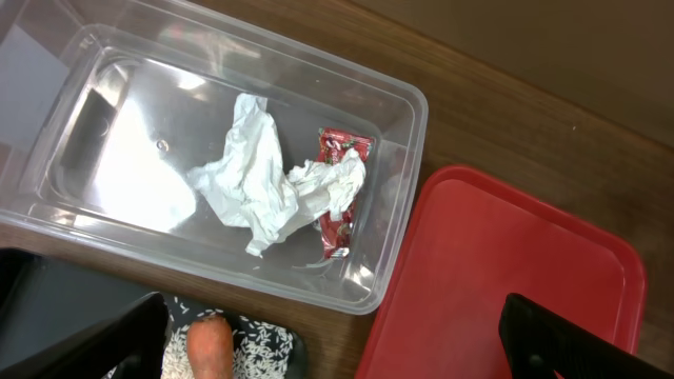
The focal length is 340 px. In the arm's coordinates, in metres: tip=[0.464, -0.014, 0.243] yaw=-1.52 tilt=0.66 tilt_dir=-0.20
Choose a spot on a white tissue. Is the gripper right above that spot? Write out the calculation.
White tissue: at (260, 200)
Spot straight below the gripper: (288, 268)
Gap right in the image ≈ -0.029 m
Gap up in the image ≈ 0.062 m
Image right, in the arm's axes = (cos(yaw), sin(yaw)) = (cos(-1.52), sin(-1.52)) = (0.051, -0.999)
Image up, in the arm's axes = (-sin(yaw), cos(yaw)) = (0.999, 0.051)
Move = gap right × image right + gap up × image up = -0.029 × (0.051, -0.999) + 0.062 × (0.999, 0.051) = (0.060, 0.032) m
Target = tip + move = (0.464, -0.014) + (0.060, 0.032) = (0.524, 0.018) m
Distance to move = √(0.060² + 0.032²) = 0.068 m
Lined up (within 0.02 m)? 0.068 ≥ 0.02, so no
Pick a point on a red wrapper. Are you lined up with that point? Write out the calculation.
Red wrapper: at (338, 141)
Spot straight below the gripper: (288, 268)
Gap right in the image ≈ 0.045 m
Gap up in the image ≈ 0.127 m
Image right, in the arm's axes = (cos(yaw), sin(yaw)) = (cos(-1.52), sin(-1.52)) = (0.051, -0.999)
Image up, in the arm's axes = (-sin(yaw), cos(yaw)) = (0.999, 0.051)
Move = gap right × image right + gap up × image up = 0.045 × (0.051, -0.999) + 0.127 × (0.999, 0.051) = (0.129, -0.038) m
Target = tip + move = (0.464, -0.014) + (0.129, -0.038) = (0.593, -0.052) m
Distance to move = √(0.129² + (-0.038)²) = 0.134 m
Lined up (within 0.02 m)? 0.134 ≥ 0.02, so no
